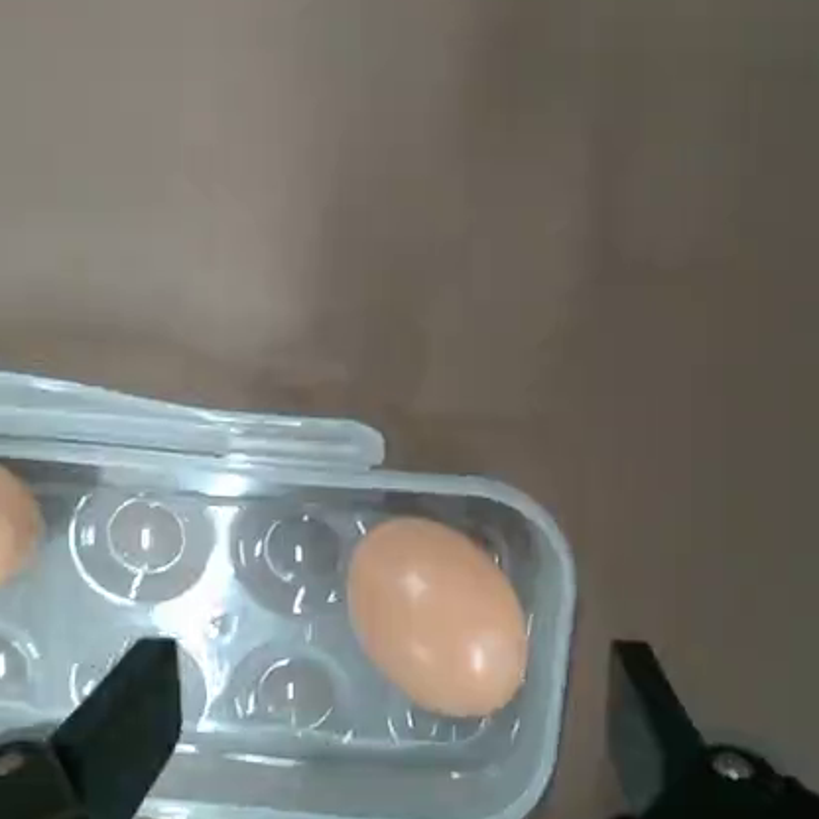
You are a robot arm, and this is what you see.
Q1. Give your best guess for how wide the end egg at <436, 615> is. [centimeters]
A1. 4.1

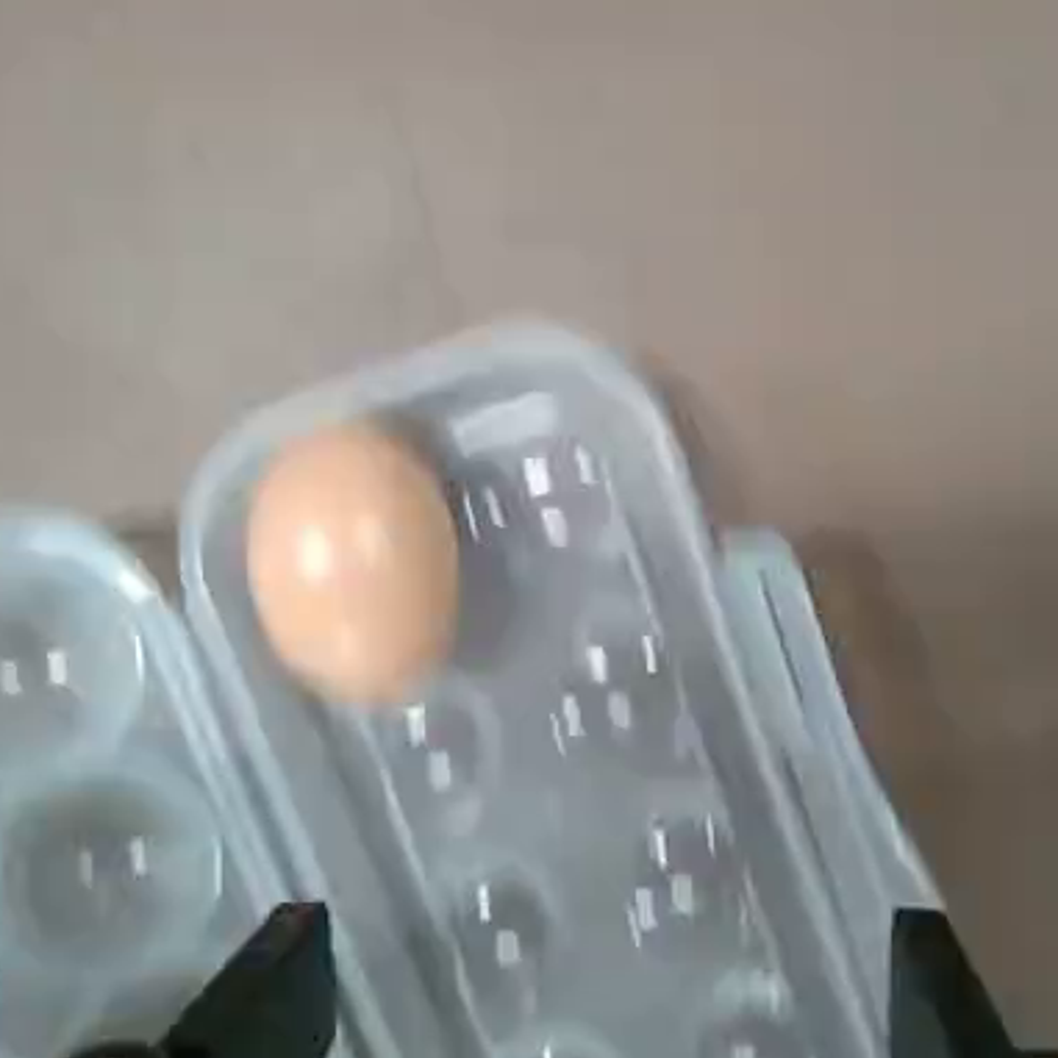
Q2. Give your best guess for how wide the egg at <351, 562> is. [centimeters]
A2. 4.3

